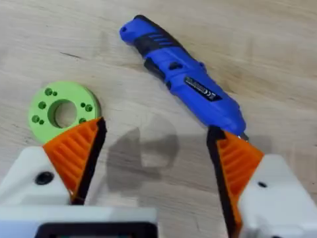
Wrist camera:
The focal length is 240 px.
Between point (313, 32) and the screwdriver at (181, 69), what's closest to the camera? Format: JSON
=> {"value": "screwdriver at (181, 69)"}
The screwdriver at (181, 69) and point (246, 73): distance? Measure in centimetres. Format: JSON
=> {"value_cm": 10.2}
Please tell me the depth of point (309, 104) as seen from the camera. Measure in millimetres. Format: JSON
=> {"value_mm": 335}
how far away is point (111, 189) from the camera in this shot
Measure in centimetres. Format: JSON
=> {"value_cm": 31.3}
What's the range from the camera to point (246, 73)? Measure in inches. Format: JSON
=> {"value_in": 13.3}
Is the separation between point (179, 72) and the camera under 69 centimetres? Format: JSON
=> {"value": true}
